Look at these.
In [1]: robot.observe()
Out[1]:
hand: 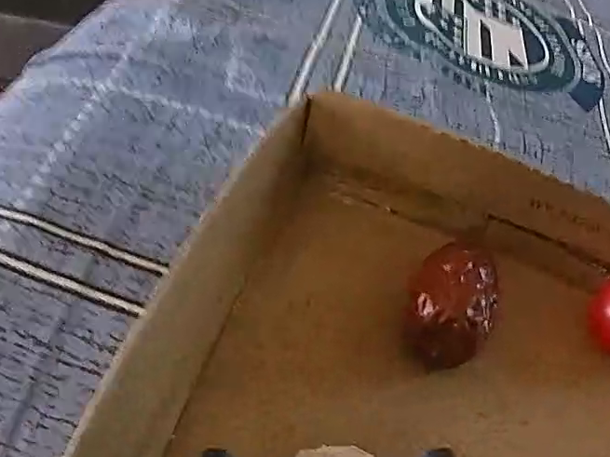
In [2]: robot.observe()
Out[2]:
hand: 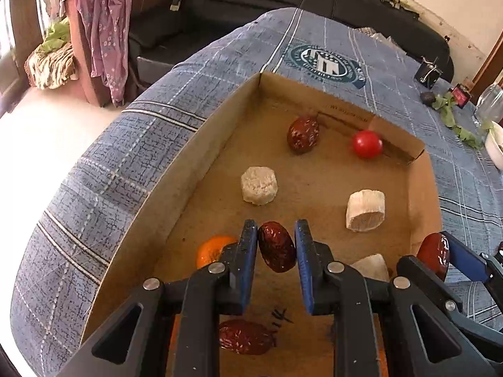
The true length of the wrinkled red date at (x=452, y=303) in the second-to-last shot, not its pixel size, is 38 millimetres.
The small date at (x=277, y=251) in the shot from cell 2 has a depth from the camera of 106 millimetres.
